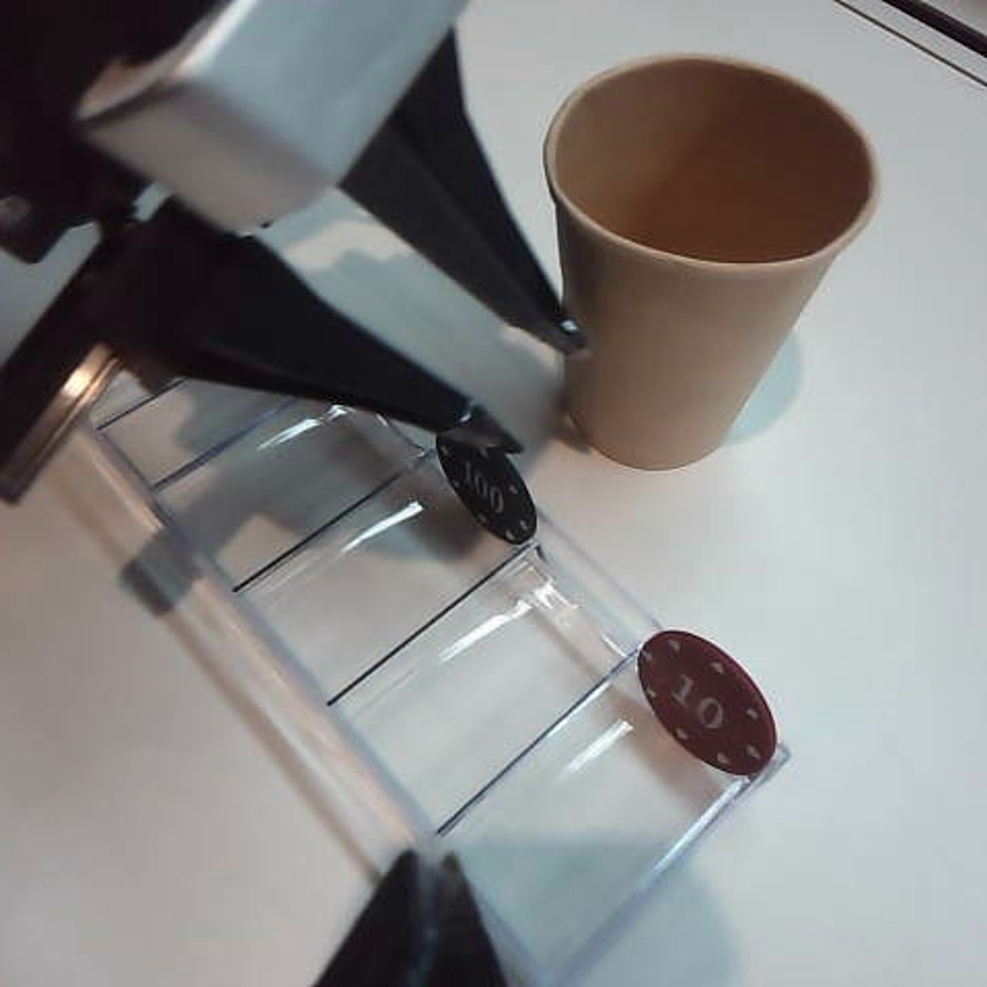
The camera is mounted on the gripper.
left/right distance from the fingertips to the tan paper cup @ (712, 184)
About 5.9 centimetres right, I think.
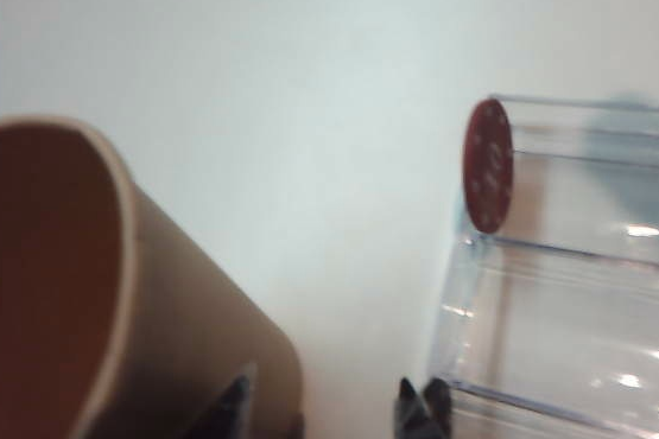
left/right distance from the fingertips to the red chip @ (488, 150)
About 4.1 centimetres right, I think.
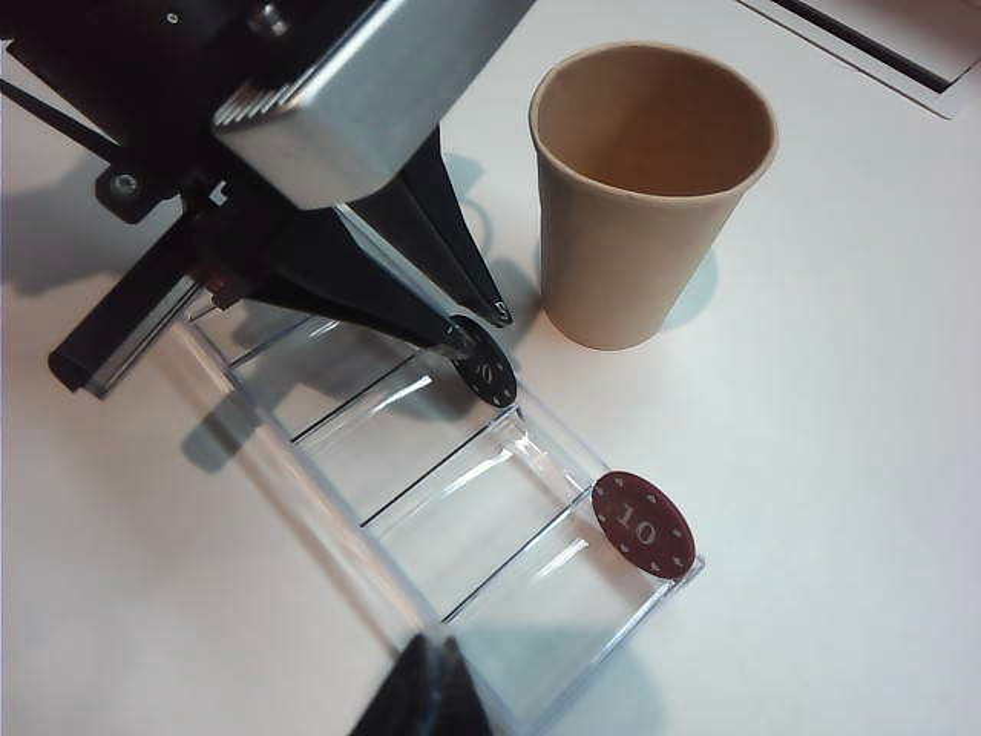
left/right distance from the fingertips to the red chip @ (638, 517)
About 5.0 centimetres right, I think.
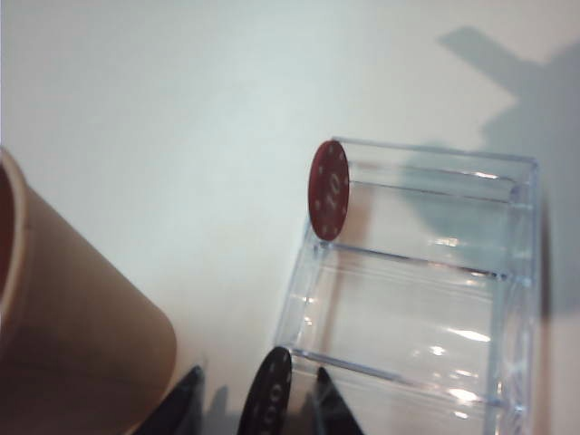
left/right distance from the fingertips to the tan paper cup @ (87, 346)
About 4.0 centimetres left, I think.
